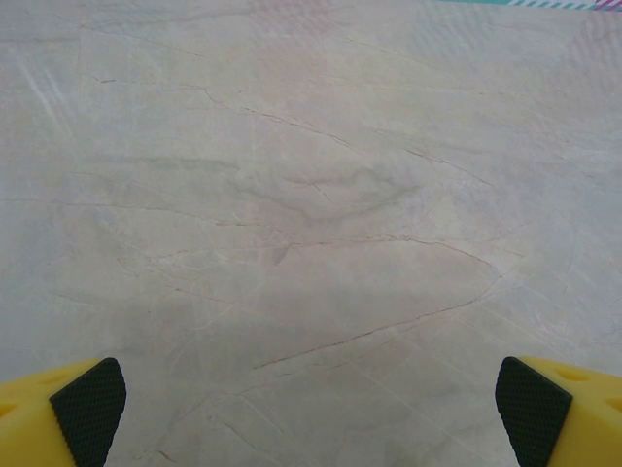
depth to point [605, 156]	22.6 cm.
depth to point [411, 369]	14.8 cm.
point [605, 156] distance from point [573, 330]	12.8 cm.
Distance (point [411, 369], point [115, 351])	11.5 cm.
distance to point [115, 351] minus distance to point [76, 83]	-9.9 cm.
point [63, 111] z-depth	22.8 cm.
